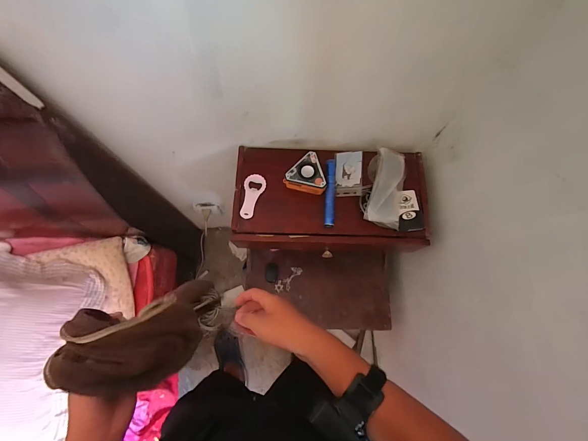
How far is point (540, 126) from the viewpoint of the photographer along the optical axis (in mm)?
395

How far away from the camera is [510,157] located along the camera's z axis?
446 millimetres

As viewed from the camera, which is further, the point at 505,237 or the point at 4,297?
the point at 4,297

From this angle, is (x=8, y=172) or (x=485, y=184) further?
(x=8, y=172)

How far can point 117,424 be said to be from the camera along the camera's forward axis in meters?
0.335

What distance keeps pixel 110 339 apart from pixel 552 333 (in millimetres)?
559

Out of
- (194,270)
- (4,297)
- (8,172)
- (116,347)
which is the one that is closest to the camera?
(116,347)

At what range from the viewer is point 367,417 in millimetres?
328

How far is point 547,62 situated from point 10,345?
1.186 metres

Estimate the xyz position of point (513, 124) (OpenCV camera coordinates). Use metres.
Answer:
(0.335, -0.146, 0.438)

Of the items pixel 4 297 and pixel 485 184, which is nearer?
pixel 485 184

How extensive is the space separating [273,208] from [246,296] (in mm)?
225

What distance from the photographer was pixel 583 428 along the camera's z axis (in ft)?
1.135

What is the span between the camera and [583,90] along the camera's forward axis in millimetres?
339

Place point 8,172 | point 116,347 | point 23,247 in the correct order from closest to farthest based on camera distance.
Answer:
point 116,347 < point 8,172 < point 23,247

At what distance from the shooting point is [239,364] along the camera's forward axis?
3.751 ft

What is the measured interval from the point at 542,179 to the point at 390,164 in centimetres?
26.3

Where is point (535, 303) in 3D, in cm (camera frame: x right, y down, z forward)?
(34.9, 12.0, 41.4)

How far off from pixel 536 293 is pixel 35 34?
79.8 cm

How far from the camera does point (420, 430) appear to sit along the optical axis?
0.291 metres

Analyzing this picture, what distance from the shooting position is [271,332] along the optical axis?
39.5 centimetres

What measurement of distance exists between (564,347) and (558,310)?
0.047m

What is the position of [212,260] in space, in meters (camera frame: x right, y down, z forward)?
(-0.367, 0.181, 1.298)
